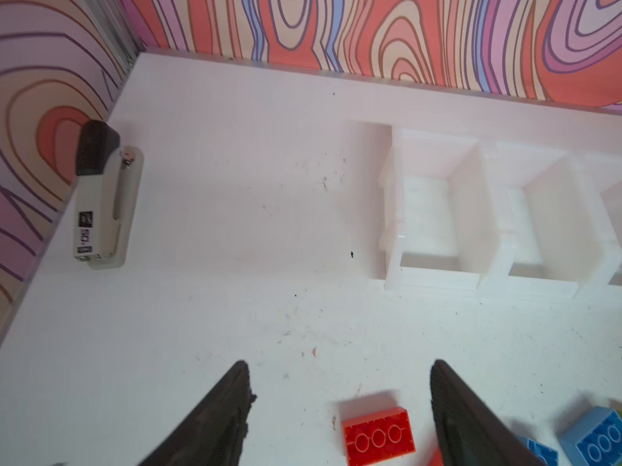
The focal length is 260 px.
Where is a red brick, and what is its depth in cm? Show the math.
Location: (377, 437)
Edges: (344, 446), (410, 427)
Size in the image = √((410 − 344)² + (446 − 427)²) = 69 px
Real size ≈ 6.6 cm
Distance from the camera = focal length × real size ÷ size in the image = 260 × 6.6 ÷ 69 = 24.9 cm
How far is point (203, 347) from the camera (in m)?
0.274
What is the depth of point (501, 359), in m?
0.305
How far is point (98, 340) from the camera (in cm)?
26.6
